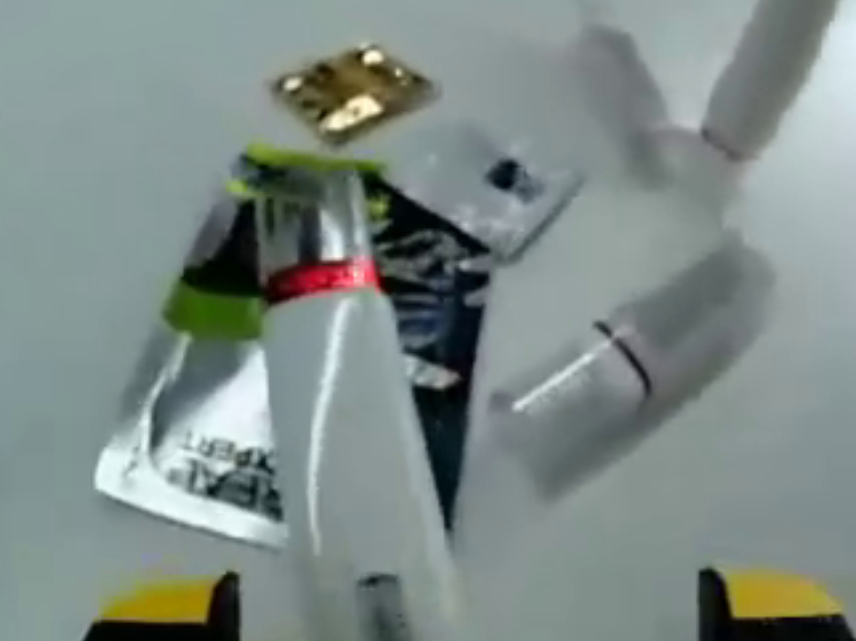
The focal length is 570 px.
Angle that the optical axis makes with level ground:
60°
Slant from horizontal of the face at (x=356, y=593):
7°
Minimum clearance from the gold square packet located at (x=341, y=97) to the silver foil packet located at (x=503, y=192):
1.8 cm
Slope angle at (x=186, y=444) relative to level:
2°
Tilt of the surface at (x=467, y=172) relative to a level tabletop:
2°
